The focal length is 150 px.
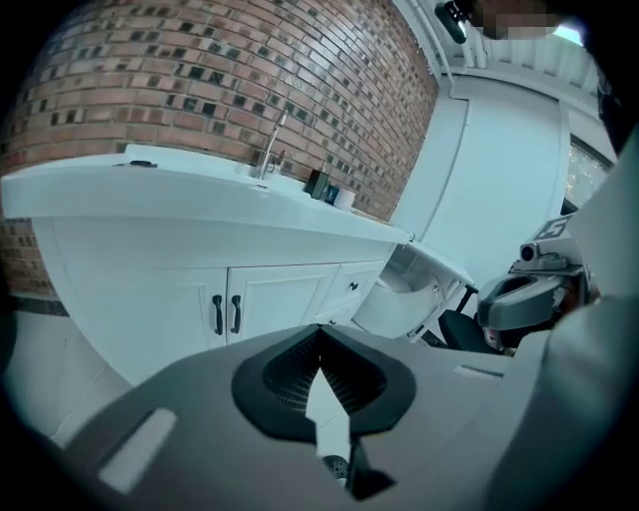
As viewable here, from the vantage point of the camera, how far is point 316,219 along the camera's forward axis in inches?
9.34

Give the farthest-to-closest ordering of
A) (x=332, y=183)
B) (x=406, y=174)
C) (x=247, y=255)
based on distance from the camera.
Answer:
(x=406, y=174)
(x=332, y=183)
(x=247, y=255)

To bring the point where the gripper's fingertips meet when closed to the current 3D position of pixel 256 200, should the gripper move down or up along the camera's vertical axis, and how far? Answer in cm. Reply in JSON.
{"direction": "up", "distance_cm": 11.8}

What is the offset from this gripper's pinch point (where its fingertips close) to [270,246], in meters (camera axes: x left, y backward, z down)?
(0.096, -0.152, -0.069)

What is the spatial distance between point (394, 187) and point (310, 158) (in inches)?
37.50

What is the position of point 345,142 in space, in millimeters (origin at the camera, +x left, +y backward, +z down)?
(-148, -730, -634)

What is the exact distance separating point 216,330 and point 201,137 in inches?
24.81

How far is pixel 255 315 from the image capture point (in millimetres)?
335

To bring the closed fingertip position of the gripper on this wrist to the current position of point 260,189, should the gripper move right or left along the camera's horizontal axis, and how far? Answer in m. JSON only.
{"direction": "left", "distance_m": 0.079}

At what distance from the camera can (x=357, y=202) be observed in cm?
105.8

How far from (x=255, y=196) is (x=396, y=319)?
1.121 metres

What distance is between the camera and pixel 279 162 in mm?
563

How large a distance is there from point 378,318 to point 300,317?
0.781 meters

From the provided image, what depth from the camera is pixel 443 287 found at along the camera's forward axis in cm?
81.1

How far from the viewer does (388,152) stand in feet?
3.161

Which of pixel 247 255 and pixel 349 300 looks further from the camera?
pixel 349 300

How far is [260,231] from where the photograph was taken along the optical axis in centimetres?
23.5

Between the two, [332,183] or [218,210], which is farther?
[332,183]

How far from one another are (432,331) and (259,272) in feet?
5.316

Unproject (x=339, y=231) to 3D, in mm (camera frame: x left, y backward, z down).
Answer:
(-39, -288, -46)

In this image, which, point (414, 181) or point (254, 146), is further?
point (414, 181)

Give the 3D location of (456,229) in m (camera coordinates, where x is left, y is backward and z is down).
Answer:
(-1.174, -1.023, -0.218)

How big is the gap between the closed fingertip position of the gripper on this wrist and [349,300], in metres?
0.561

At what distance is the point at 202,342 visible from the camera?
27.2 centimetres

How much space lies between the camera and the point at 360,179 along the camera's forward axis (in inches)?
37.49

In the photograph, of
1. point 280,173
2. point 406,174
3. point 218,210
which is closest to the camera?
point 218,210

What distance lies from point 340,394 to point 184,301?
0.932 feet
